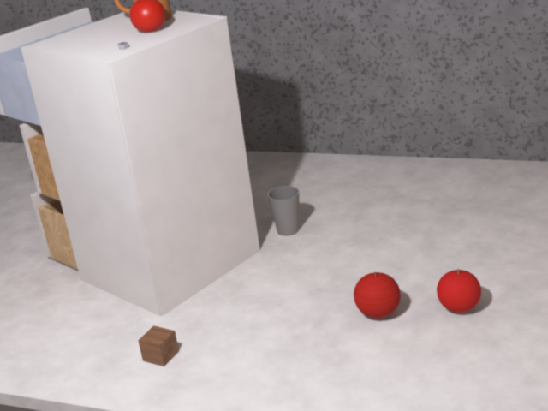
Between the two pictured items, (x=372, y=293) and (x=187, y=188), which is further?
(x=187, y=188)

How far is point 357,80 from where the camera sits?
6.829 ft

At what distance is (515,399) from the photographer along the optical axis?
1302 mm

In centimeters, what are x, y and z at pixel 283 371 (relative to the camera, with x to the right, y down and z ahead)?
(1.6, 27.8, 142.8)

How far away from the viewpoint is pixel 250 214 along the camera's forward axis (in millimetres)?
1747

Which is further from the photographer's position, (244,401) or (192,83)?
(192,83)

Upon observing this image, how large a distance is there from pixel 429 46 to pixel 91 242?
89.9 cm

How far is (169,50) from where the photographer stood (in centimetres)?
148.4

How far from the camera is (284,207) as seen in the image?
1.800m

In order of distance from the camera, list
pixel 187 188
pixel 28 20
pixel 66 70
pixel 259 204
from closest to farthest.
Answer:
1. pixel 66 70
2. pixel 187 188
3. pixel 259 204
4. pixel 28 20

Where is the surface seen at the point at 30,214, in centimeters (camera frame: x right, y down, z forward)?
(-59.6, 2.2, 208.7)

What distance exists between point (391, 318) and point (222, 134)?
0.471 metres

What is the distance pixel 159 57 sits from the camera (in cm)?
147.2

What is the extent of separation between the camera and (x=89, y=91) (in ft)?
4.792

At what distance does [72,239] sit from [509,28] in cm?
105.7

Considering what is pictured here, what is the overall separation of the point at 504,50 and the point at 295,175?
1.880 ft

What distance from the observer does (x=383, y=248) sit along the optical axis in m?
1.746
